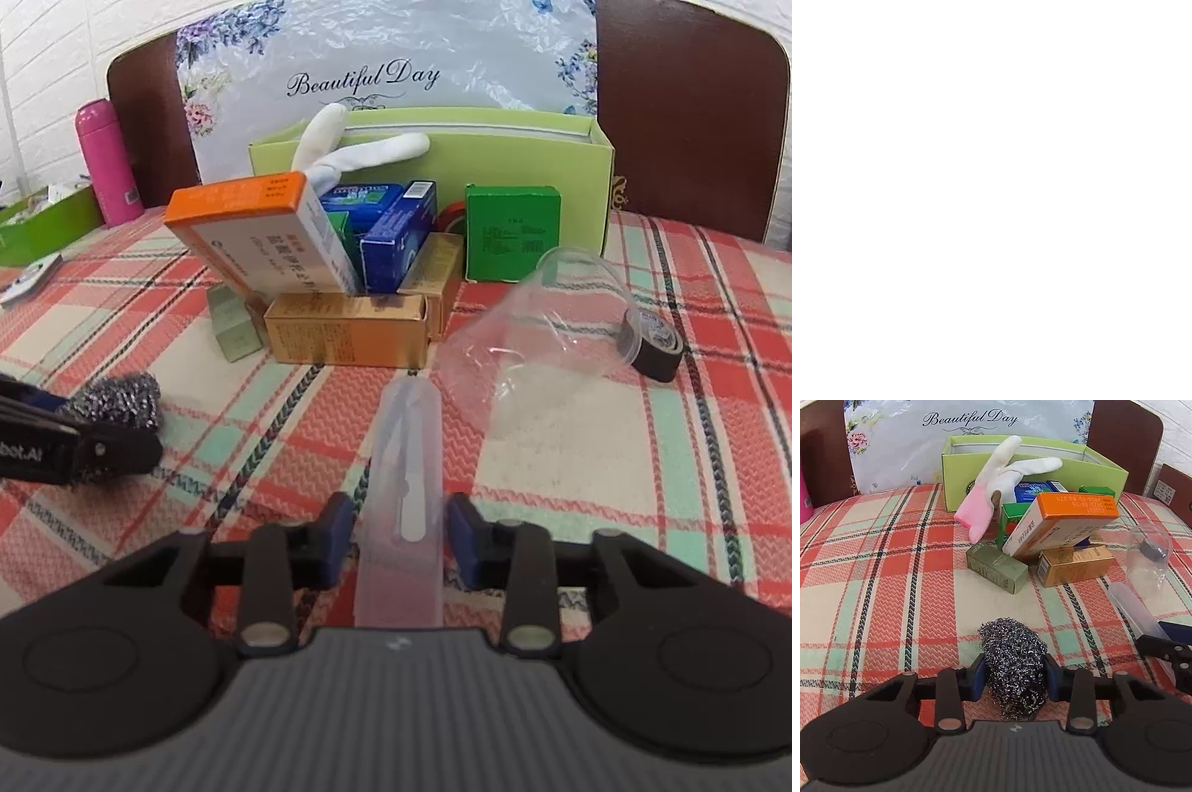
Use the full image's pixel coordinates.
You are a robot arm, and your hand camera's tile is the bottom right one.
How long does the olive-green slim box near (997, 565) measure from end to end?
(a) 1.2 inches (b) 2.6 inches (c) 5.4 inches
=> (b) 2.6 inches
how far away is the open light-green cardboard box near (963, 478) from the orange-and-white flat cardboard box near (1060, 520)
(a) 15.3 inches (b) 7.2 inches (c) 32.6 inches
=> (b) 7.2 inches
